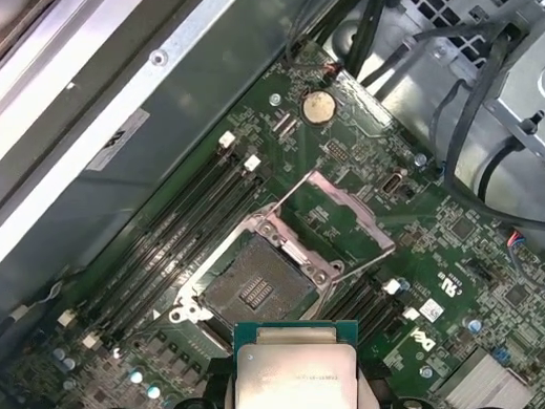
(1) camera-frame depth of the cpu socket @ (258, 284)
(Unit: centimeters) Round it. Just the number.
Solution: 27
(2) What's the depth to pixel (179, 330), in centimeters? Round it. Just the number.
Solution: 27
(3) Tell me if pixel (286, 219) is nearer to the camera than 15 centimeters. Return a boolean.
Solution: False
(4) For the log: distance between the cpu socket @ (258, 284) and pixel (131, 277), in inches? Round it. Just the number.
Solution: 3
